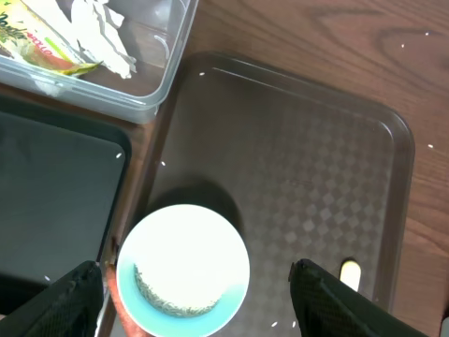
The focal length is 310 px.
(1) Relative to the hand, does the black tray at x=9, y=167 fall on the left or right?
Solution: left
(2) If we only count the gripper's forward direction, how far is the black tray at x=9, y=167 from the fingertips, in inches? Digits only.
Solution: 8.2
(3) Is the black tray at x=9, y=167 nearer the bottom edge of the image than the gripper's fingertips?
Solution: no
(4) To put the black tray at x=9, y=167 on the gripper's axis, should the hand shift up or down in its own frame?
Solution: down
